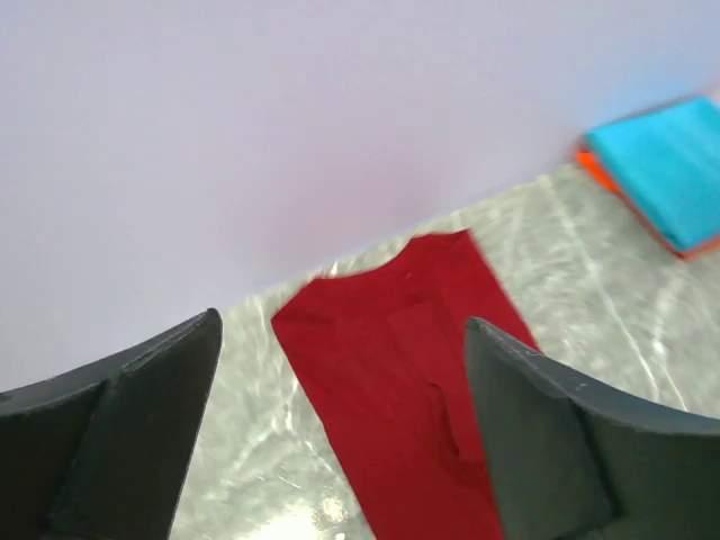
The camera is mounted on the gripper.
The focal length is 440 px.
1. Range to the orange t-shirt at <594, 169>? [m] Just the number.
0.620
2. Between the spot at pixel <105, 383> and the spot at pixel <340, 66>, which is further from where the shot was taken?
spot at pixel <340, 66>
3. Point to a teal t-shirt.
<664, 163>
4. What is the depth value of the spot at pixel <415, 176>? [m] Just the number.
0.494
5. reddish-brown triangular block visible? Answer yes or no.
no
